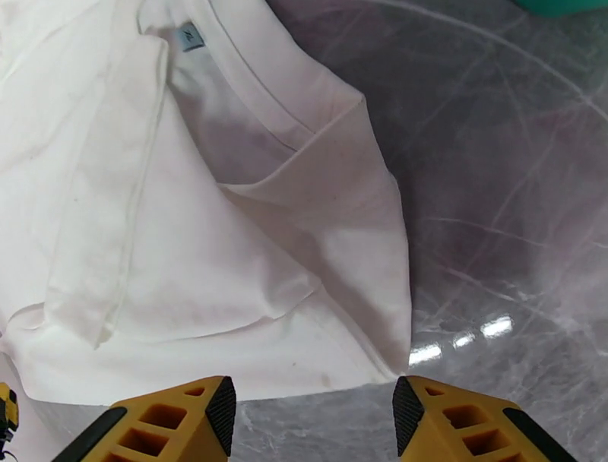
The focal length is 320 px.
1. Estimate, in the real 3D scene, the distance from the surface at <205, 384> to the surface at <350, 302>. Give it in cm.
6.7 centimeters
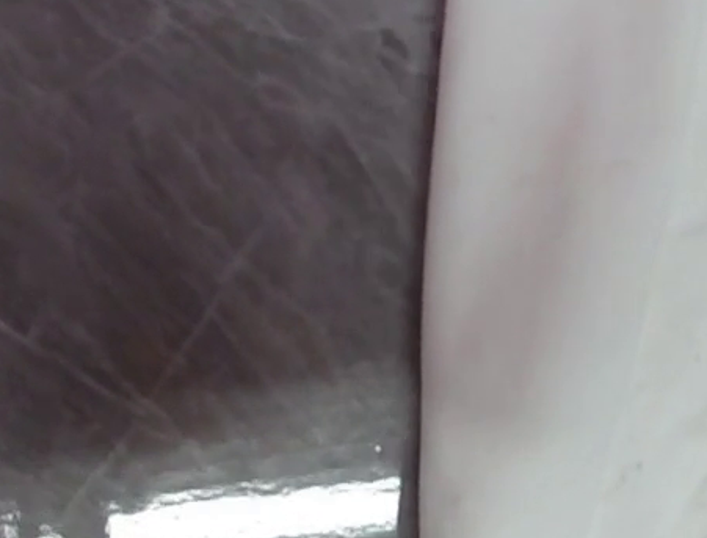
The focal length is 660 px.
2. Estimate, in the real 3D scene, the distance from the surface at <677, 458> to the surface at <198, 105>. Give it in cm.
15.1 centimeters
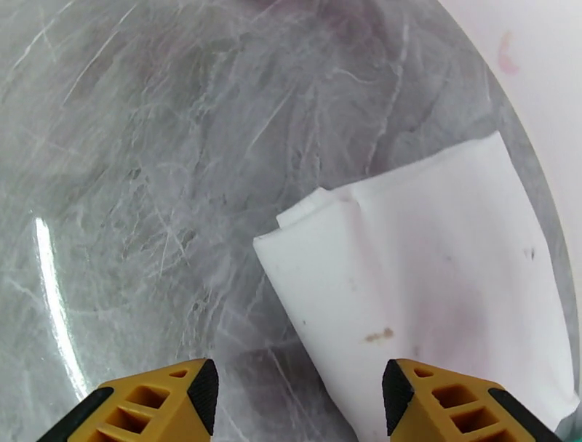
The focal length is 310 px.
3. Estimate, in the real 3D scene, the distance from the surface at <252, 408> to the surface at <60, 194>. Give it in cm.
16.7 centimeters
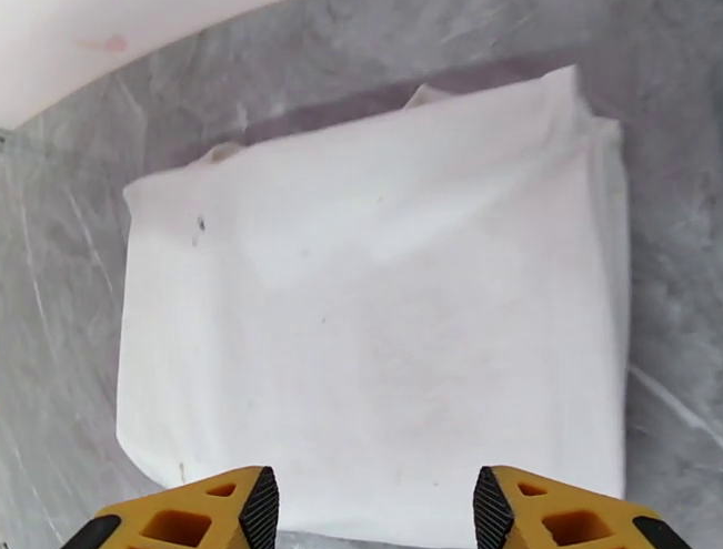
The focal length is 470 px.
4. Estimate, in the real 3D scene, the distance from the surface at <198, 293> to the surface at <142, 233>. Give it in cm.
7.7 centimeters
